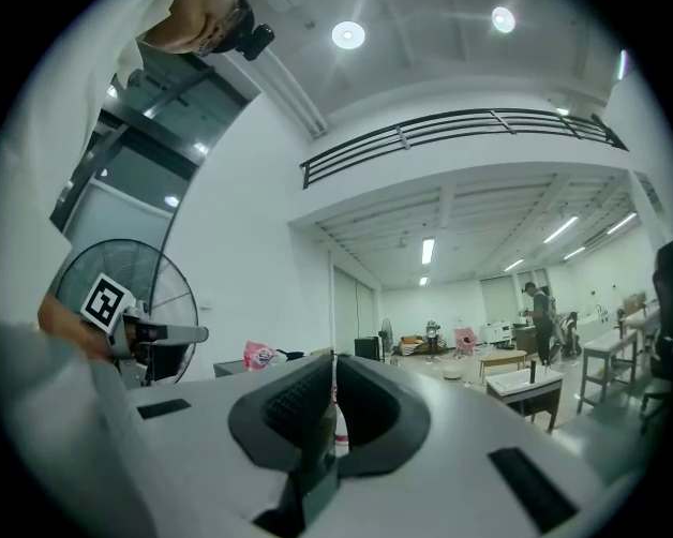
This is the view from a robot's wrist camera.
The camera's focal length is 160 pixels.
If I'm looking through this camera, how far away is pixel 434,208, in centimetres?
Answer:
213.0 cm.
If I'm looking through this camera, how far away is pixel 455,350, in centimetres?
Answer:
458.8 cm.
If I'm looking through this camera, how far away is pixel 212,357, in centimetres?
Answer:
97.9 cm.
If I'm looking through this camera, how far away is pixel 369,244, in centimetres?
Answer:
332.9 cm.
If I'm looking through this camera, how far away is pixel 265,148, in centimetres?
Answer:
183.0 cm.
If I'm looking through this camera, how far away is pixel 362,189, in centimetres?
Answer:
163.6 cm.
